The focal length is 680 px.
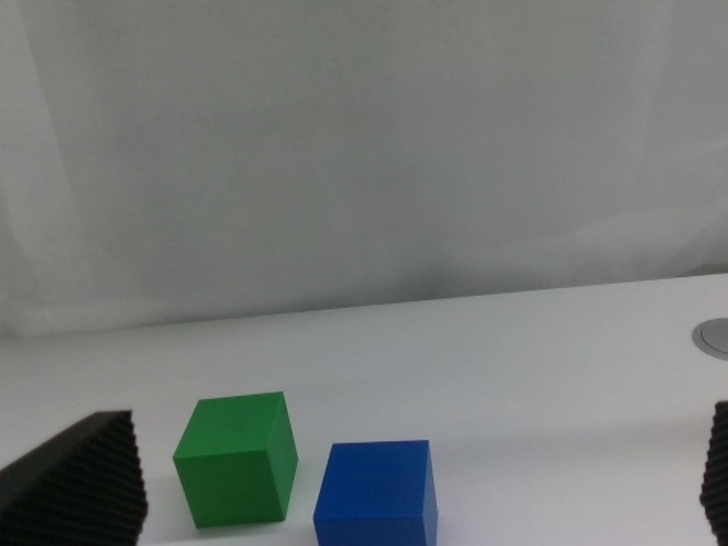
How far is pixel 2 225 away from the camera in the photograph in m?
0.59

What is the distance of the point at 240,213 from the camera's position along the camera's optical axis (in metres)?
0.57

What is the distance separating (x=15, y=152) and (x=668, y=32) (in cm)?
51.0

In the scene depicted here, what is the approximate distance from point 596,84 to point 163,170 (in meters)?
0.35

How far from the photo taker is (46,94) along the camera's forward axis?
20.89 inches

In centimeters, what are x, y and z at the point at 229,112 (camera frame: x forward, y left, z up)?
(53.3, 10.3, 12.3)

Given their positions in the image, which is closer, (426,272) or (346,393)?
(346,393)

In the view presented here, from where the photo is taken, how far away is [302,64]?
1.693 feet

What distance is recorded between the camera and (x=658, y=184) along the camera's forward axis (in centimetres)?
56.3

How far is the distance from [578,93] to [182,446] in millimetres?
383

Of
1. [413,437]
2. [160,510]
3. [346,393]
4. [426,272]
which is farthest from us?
[426,272]

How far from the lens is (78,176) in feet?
1.84

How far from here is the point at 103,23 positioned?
50.5 cm

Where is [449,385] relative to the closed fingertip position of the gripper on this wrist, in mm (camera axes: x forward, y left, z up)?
(351, -46, -46)

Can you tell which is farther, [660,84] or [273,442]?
[660,84]

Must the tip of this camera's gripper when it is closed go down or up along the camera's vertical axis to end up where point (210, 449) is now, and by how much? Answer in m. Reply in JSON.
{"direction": "down", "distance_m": 0.061}

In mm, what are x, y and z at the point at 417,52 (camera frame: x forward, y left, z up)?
(511, -40, 165)

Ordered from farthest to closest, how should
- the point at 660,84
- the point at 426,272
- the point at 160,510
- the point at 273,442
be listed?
the point at 426,272 → the point at 660,84 → the point at 160,510 → the point at 273,442

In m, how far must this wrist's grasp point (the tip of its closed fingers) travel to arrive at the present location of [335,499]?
0.21

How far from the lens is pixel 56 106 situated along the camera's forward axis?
53.5cm

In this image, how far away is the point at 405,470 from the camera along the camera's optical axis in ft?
1.08

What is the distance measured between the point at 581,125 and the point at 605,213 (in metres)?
0.08

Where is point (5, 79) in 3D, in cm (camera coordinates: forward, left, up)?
(52.6, 26.5, 14.3)

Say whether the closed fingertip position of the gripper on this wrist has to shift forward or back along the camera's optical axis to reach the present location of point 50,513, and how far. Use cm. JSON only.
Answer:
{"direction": "back", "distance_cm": 2.4}

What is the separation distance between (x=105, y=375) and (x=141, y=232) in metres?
0.12

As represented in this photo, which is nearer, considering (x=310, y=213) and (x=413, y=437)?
(x=413, y=437)

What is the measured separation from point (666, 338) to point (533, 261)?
0.465 feet
